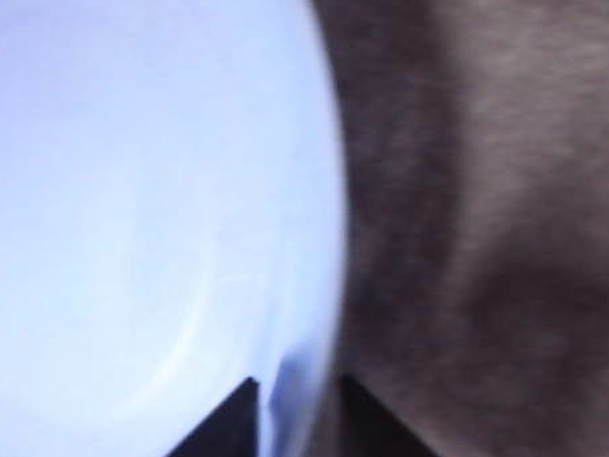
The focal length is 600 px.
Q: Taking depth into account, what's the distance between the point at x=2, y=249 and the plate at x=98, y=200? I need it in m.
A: 0.036 m
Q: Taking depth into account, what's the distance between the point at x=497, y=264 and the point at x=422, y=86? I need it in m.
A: 0.036 m
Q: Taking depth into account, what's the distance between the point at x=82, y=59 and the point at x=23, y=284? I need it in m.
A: 0.060 m
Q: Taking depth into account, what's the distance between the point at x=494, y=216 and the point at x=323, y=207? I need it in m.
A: 0.034 m
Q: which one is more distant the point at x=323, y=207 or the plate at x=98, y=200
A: The plate at x=98, y=200
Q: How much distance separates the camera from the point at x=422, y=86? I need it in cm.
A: 11.6 cm
